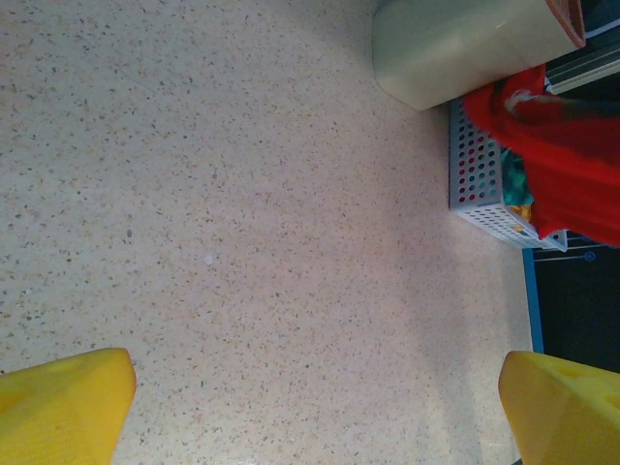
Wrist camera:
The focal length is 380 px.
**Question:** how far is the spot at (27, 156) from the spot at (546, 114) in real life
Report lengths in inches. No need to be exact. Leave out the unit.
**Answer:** 20

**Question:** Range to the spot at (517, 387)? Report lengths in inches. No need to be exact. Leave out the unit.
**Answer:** 3

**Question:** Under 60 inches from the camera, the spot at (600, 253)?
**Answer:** yes

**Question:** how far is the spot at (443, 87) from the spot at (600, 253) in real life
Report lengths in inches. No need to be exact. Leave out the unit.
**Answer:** 19

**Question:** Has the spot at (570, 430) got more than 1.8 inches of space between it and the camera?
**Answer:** yes

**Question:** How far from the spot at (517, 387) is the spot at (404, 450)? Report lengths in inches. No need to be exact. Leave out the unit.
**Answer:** 16

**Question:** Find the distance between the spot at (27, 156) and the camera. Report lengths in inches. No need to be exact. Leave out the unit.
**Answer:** 9

